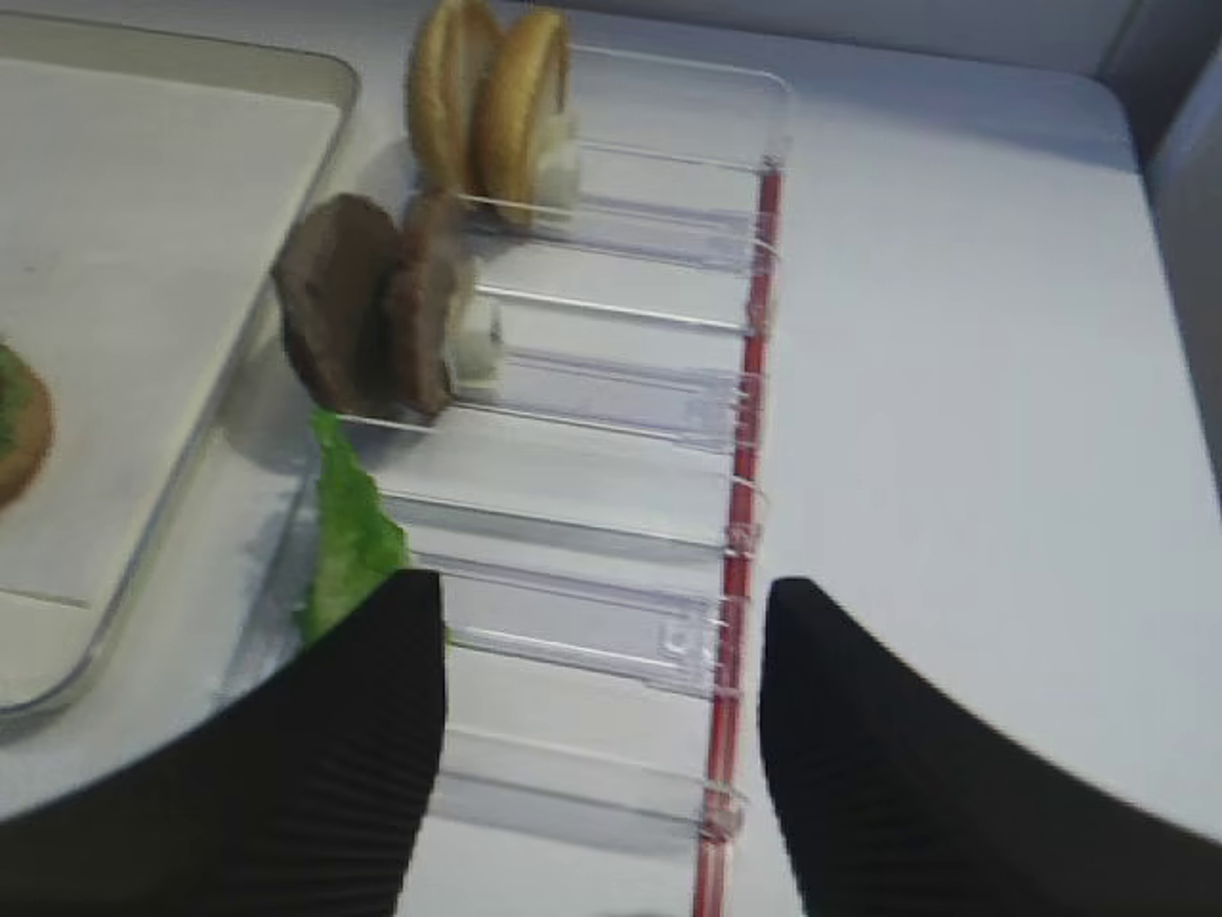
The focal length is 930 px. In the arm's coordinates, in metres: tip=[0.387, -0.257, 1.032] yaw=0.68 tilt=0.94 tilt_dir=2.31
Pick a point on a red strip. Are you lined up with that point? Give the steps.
Red strip: pixel (736, 581)
Going straight down, the gripper lands at: (654, 869)
Offset right in the picture ≈ 0.034 m
Offset up in the picture ≈ 0.105 m
Picture right, in the arm's axes = (cos(yaw), sin(yaw)) = (cos(0.68), sin(0.68)) = (0.778, 0.629)
Picture up, in the arm's axes = (-sin(yaw), cos(yaw)) = (-0.629, 0.778)
Move = offset right × picture right + offset up × picture up = 0.034 × (0.778, 0.629) + 0.105 × (-0.629, 0.778) = (-0.040, 0.103) m
Target = tip + move = (0.387, -0.257) + (-0.040, 0.103) = (0.347, -0.154) m
Distance to move = √((-0.040)² + 0.103²) = 0.110 m
Lined up (within 0.02 m)? 0.110 ≥ 0.02, so no
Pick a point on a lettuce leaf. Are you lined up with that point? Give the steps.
Lettuce leaf: pixel (363, 545)
Going straight down, the gripper lands at: (654, 869)
Offset right in the picture ≈ -0.087 m
Offset up in the picture ≈ 0.079 m
Picture right, in the arm's axes = (cos(yaw), sin(yaw)) = (cos(0.68), sin(0.68)) = (0.778, 0.629)
Picture up, in the arm's axes = (-sin(yaw), cos(yaw)) = (-0.629, 0.778)
Move = offset right × picture right + offset up × picture up = -0.087 × (0.778, 0.629) + 0.079 × (-0.629, 0.778) = (-0.117, 0.007) m
Target = tip + move = (0.387, -0.257) + (-0.117, 0.007) = (0.270, -0.250) m
Distance to move = √((-0.117)² + 0.007²) = 0.117 m
Lined up (within 0.02 m)? 0.117 ≥ 0.02, so no
